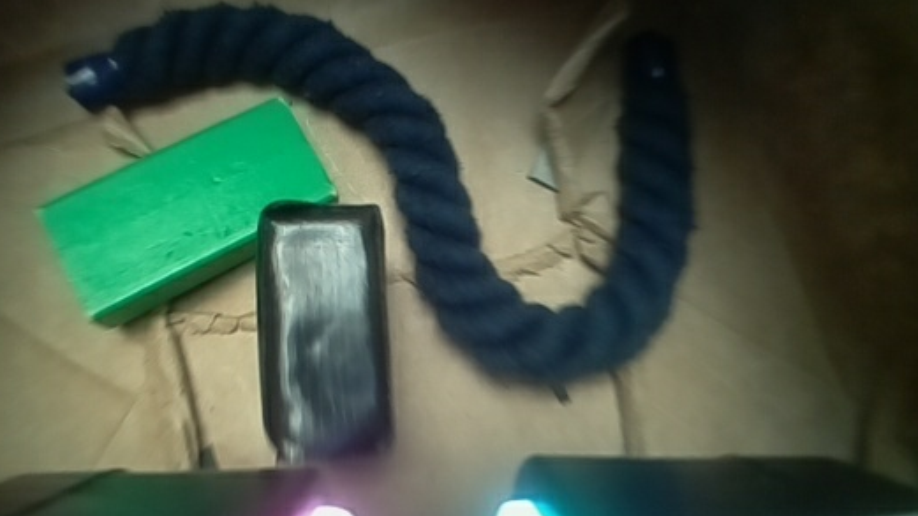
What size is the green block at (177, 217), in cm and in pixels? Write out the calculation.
Physical span ≈ 6.2 cm
Endpoints: (68, 272), (312, 150)
Span in pixels = √((312 - 68)² + (272 - 150)²) = 273 px
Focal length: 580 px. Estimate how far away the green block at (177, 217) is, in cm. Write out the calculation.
Distance from the camera = focal length · physical span / span in pixels = 580 · 6.2 / 273 = 13.2 cm
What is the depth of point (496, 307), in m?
0.12
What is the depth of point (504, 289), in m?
0.13
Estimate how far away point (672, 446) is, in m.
0.14
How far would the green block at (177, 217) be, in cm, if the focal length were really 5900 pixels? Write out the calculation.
Distance from the camera = focal length · physical span / span in pixels = 5900 · 6.2 / 273 = 134.0 cm
